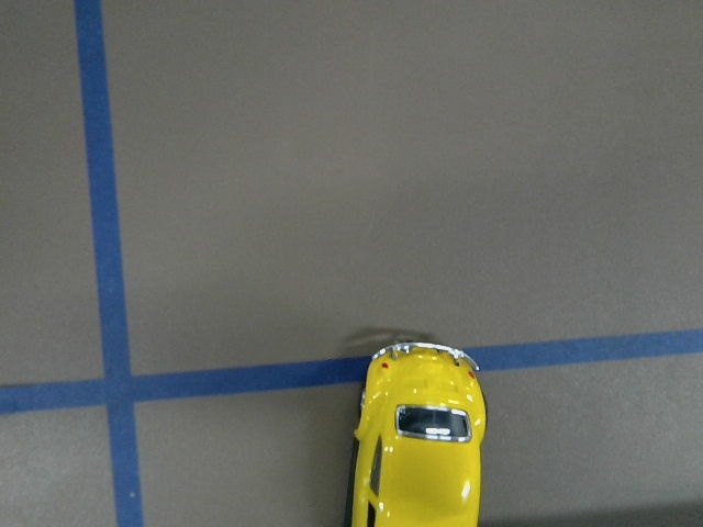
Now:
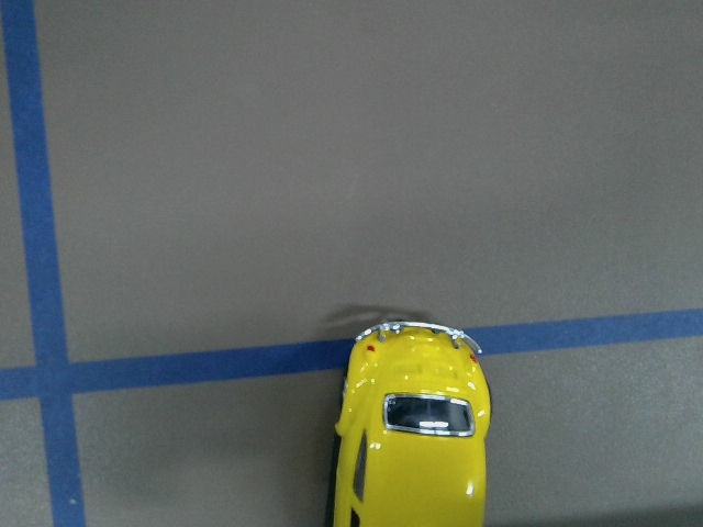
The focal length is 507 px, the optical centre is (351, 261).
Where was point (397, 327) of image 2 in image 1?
[406, 348]
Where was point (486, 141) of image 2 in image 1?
[482, 188]
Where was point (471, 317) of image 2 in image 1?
[470, 339]
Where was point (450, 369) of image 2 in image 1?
[452, 384]
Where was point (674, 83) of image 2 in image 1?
[645, 139]
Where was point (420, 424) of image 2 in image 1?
[426, 430]
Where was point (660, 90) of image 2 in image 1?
[632, 144]
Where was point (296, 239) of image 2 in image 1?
[321, 272]
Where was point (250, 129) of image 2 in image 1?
[284, 180]
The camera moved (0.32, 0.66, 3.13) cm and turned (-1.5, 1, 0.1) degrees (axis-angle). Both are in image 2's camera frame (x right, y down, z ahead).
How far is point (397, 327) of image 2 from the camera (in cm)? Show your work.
Same point in image 1: (406, 348)
Lens distortion: small
With the camera's turn undone = (406, 348) rotated by (1.5, -1, -0.1) degrees = (397, 334)
Shift in y = 334 - 327 = 7 px, too small to triangulate
Depth ≈ 16.0 cm
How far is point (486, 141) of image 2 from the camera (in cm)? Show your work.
Same point in image 1: (482, 188)
Lens distortion: small
With the camera's turn undone = (482, 188) rotated by (1.5, -1, -0.1) degrees = (473, 175)
Shift in y = 175 - 141 = 34 px
Pixels from centre = 175 - 261 = -86 px
Depth = (focal length · move down - pixels from centre · move ahead) / shift = (507 · 0.66 - (-86) · 3.13) / 34 = (334.62 - (-269.18)) / 34 = 603.8 / 34 = 17.8 cm
